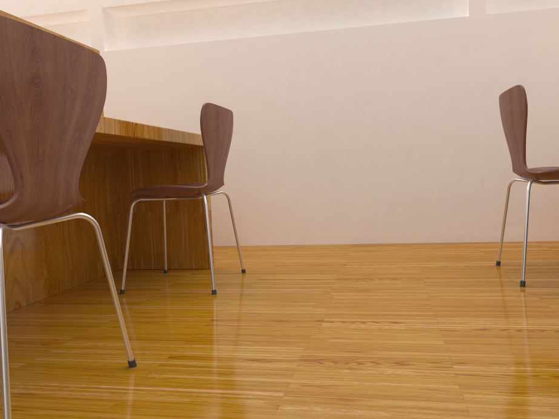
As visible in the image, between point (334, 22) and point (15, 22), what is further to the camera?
point (334, 22)

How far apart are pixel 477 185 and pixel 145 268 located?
1.79 m

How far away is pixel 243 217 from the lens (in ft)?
10.4

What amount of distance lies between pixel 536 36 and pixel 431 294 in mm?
1767

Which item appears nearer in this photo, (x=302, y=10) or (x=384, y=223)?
(x=384, y=223)

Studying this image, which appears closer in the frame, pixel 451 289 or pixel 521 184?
pixel 451 289

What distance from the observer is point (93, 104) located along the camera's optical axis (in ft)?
3.61

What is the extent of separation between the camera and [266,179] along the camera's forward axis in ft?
10.3

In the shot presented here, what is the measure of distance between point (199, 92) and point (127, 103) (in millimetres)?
468

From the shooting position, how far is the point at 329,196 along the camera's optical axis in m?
3.07

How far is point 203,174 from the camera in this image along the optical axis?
2.40m

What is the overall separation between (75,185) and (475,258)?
1900 millimetres

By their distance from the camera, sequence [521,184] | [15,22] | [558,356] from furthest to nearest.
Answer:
[521,184]
[558,356]
[15,22]

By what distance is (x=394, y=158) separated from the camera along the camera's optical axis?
117 inches

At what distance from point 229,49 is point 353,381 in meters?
2.45

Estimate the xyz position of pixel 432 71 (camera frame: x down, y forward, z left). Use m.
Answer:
(-0.75, 2.91, -0.83)

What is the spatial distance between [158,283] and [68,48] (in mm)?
1317

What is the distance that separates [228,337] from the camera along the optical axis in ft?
4.59

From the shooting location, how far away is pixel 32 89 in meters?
0.90

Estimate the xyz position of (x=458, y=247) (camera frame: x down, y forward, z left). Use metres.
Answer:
(0.20, 2.75, -0.92)

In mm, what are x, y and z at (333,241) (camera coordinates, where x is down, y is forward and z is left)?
(186, 3081, -309)

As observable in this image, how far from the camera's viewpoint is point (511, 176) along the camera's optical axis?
2.87m

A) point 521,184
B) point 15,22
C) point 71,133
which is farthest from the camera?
point 521,184
